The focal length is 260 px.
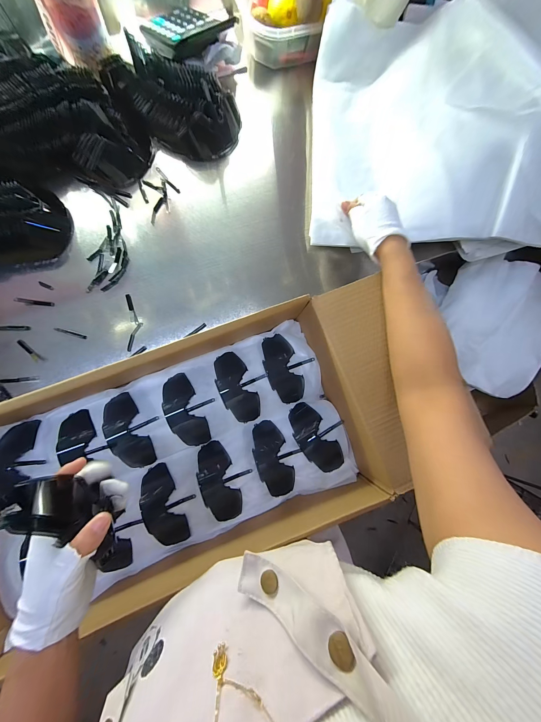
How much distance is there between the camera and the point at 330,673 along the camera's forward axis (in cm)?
15.5

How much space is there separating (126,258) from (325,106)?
0.465 meters

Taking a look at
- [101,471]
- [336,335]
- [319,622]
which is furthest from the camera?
[336,335]

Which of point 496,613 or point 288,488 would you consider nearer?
point 496,613

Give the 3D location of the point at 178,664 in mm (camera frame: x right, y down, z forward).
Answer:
(-71, 232, 203)

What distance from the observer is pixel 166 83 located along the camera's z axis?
1.491ft

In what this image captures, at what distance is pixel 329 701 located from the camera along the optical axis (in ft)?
0.486

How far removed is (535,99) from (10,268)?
0.877 m

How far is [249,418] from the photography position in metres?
0.489

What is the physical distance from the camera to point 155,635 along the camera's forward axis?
238mm

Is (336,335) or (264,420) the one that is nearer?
(336,335)

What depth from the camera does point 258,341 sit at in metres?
0.508

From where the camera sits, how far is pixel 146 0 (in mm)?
503

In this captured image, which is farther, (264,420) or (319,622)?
(264,420)

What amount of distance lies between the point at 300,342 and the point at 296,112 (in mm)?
530

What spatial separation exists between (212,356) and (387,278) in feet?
1.041

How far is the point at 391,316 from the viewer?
1.232ft

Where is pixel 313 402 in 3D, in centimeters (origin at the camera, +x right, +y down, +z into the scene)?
(8.2, 7.8, 50.2)

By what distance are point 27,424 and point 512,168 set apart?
2.968ft

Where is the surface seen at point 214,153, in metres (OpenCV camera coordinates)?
(-0.105, -0.387, 0.495)

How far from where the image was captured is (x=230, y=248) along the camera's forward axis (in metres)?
0.468

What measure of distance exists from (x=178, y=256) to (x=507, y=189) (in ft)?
1.803

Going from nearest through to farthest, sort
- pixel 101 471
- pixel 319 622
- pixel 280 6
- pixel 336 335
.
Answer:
pixel 319 622, pixel 101 471, pixel 336 335, pixel 280 6
